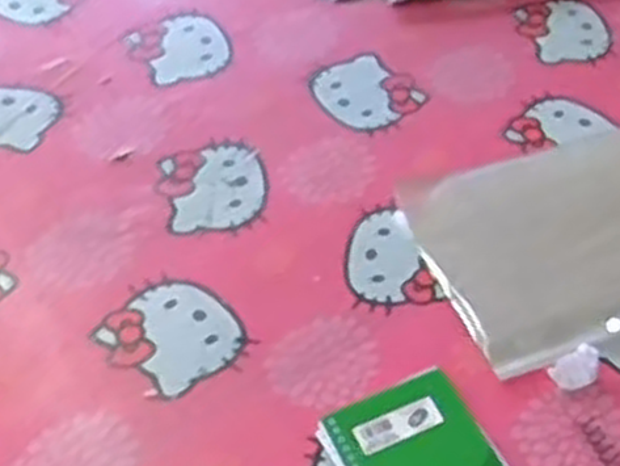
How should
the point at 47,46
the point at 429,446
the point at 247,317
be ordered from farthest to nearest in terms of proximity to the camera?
the point at 47,46
the point at 247,317
the point at 429,446

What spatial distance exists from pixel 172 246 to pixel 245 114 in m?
0.131

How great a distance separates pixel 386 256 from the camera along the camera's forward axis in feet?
2.197

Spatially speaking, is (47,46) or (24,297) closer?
(24,297)

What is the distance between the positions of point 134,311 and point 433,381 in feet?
0.627

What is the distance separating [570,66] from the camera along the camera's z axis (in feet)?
2.586

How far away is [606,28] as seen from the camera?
0.815 metres

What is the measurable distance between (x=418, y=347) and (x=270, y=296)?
3.99 inches

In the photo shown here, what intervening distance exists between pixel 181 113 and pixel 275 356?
0.217 m

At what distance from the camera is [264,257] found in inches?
26.60

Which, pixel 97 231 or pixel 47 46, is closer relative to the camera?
pixel 97 231

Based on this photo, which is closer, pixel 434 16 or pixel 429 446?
pixel 429 446

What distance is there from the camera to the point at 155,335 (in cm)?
63.5

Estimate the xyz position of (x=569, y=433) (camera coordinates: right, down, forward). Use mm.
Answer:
(149, 116, 577)

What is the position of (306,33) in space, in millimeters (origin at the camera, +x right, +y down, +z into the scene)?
(-2, -157, 820)

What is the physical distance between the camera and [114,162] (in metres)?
0.730

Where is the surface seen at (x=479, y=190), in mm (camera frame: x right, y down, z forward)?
(116, -29, 697)

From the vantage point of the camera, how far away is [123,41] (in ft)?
2.701

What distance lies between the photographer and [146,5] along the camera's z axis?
2.802ft

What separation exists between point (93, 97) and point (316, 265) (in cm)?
22.7

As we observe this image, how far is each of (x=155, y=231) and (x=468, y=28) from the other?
1.031 ft

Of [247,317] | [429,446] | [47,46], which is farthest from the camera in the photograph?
[47,46]

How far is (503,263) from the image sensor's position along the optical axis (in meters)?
0.663
